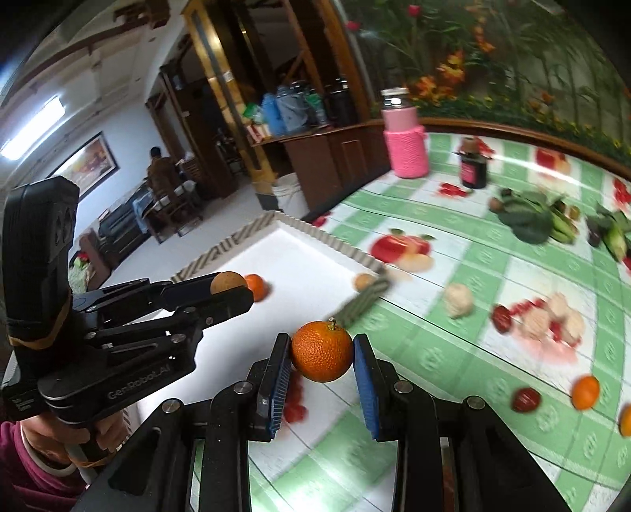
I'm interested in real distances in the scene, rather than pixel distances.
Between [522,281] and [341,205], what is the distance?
1.033 ft

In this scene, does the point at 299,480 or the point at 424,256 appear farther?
the point at 424,256

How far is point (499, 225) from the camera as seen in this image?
26.9 centimetres

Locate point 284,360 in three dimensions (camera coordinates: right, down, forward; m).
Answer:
(-0.014, 0.034, 0.098)

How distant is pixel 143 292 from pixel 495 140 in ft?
2.102

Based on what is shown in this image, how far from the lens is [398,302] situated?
24.0 centimetres

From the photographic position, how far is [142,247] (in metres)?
3.276

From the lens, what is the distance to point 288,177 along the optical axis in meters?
1.951

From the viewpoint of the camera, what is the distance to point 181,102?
2.411m

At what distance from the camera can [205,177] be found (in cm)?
327.0

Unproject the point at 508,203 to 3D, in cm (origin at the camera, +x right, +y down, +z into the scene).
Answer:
(28.5, -11.5, 26.6)

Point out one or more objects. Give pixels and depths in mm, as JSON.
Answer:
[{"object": "stem", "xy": [332, 323], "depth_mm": 116}, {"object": "tray", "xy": [308, 232], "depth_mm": 325}]

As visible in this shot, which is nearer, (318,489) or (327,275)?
(318,489)

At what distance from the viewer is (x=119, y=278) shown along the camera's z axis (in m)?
2.770

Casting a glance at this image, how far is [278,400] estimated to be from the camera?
79mm

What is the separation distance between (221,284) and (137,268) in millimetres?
3491

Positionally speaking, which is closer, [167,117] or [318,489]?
[318,489]

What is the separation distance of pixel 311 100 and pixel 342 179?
0.608 meters
